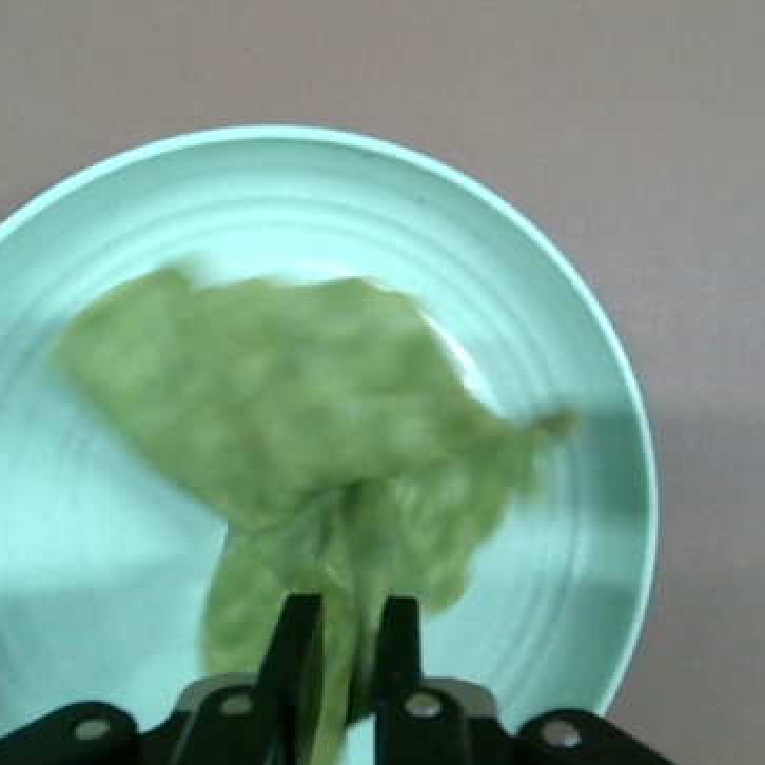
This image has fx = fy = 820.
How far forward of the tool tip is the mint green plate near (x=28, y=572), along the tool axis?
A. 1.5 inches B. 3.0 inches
A
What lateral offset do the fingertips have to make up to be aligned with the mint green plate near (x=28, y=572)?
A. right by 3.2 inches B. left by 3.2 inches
B
